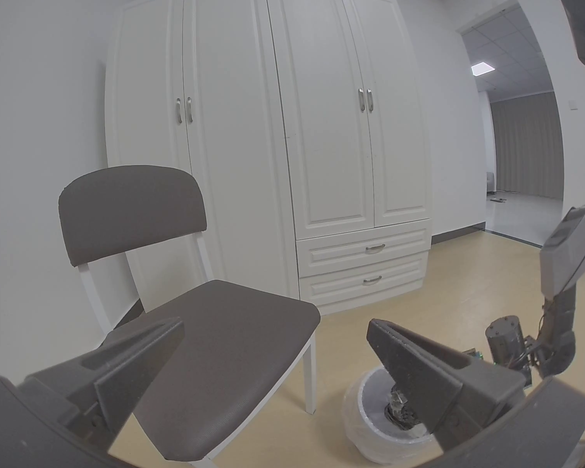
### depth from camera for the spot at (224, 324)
Close to 386 mm.

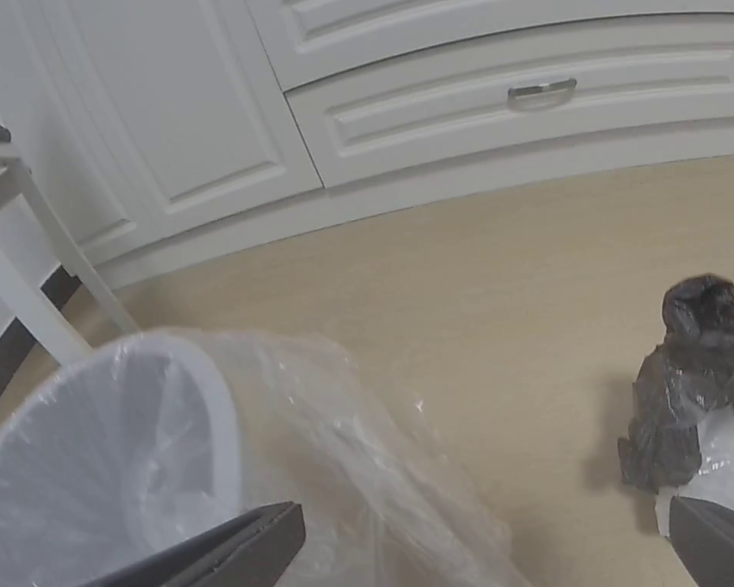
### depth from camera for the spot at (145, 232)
Close to 870 mm.

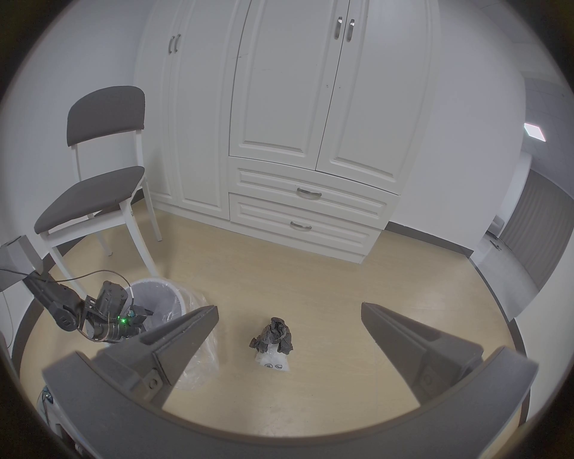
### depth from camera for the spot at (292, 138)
Close to 570 mm.

